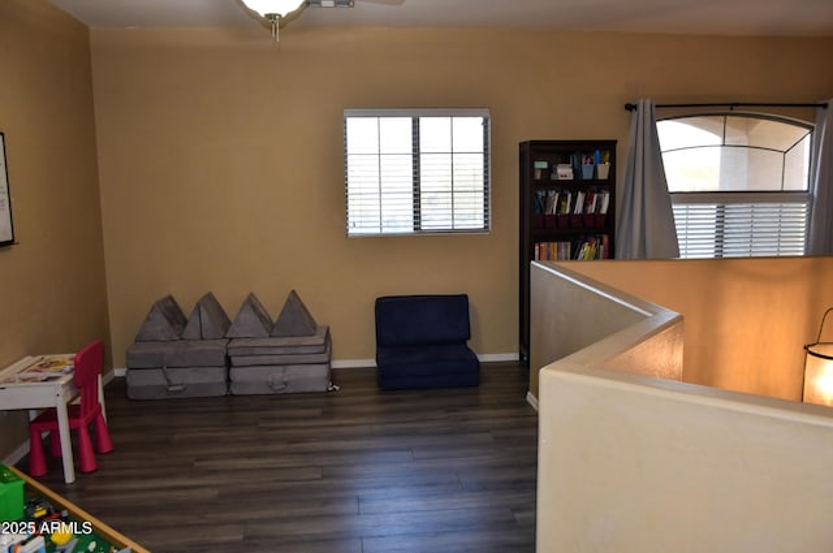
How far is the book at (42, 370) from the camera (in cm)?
370.3
